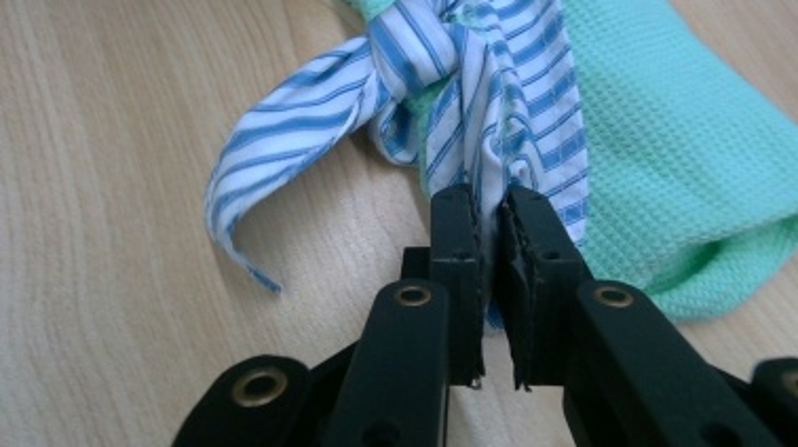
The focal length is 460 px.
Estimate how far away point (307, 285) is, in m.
0.109
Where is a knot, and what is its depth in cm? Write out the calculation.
Pixel: (412, 43)
Endpoints: (386, 9), (432, 83)
Apparent span = sqrt((432 - 386)**2 + (83 - 9)**2) = 87 px
Actual span ~ 1.9 cm
Distance from the camera = focal length * actual span / apparent span = 460 * 1.9 / 87 = 10.0 cm
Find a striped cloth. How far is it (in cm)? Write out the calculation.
Pixel: (471, 30)
Endpoints: (232, 134), (574, 79)
Apparent span = sqrt((574 - 232)**2 + (134 - 79)**2) = 346 px
Actual span ~ 7.7 cm
Distance from the camera = focal length * actual span / apparent span = 460 * 7.7 / 346 = 10.2 cm
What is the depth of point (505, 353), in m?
0.096
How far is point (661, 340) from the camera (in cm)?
6.1
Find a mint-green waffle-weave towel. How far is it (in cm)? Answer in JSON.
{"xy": [716, 184], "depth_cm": 12.7}
